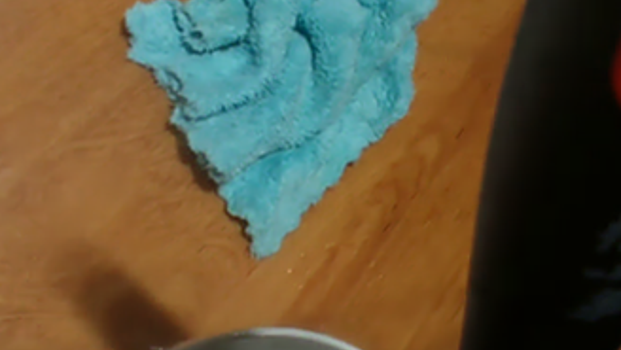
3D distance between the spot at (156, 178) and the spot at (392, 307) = 13.8 cm
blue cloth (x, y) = (296, 50)
